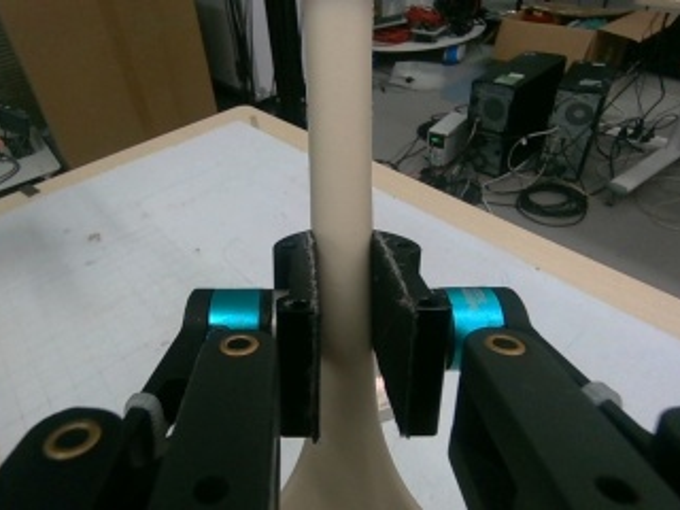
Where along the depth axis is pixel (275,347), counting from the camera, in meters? 0.066 m from the camera.
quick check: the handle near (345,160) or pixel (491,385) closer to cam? Closer: pixel (491,385)
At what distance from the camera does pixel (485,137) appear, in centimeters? It's 175.6 cm away.
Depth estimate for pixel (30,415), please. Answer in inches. Its depth is about 15.0 in.
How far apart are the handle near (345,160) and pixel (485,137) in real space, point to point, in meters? They're about 1.789 m apart.
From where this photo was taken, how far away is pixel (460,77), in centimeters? It's roughly 261.7 cm from the lens.
